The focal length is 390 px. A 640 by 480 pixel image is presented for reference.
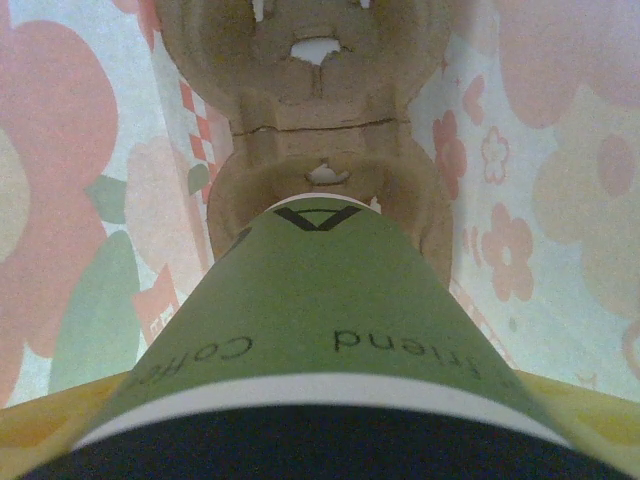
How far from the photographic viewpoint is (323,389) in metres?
0.038

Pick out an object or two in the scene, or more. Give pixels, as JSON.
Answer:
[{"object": "brown pulp carrier", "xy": [320, 100]}, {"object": "takeout coffee", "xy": [320, 311]}]
